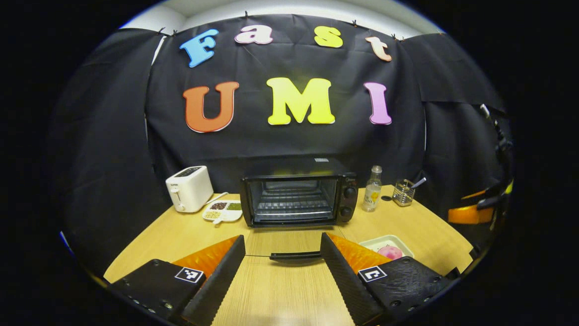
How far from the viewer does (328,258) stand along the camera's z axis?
0.360 ft

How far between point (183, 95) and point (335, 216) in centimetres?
91.8

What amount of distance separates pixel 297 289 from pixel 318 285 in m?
0.05

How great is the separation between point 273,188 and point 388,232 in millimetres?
456

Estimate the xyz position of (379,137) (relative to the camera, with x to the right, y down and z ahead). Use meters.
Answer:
(0.498, -0.166, 0.772)

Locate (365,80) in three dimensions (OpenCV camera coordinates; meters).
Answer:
(0.434, -0.538, 0.712)

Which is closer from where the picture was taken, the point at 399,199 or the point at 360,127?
the point at 399,199

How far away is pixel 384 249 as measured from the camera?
281mm

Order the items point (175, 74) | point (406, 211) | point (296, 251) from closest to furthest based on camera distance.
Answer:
point (296, 251)
point (406, 211)
point (175, 74)

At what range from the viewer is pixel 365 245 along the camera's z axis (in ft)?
1.08

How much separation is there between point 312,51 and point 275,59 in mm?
212

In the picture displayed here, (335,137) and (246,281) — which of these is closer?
(246,281)

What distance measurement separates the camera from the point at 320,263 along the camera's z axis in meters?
0.30

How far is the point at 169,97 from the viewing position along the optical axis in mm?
584

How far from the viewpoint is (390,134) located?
0.77 m

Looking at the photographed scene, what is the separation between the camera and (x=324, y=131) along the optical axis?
75.1 cm

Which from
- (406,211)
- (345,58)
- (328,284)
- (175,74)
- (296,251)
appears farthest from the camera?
(345,58)

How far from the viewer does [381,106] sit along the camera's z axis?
0.74m

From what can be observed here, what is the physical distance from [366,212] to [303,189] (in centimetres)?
25.9

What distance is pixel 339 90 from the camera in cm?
72.4

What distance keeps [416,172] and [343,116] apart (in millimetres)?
693

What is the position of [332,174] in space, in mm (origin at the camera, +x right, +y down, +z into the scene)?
(114, 33, 408)

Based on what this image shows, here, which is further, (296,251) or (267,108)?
(267,108)
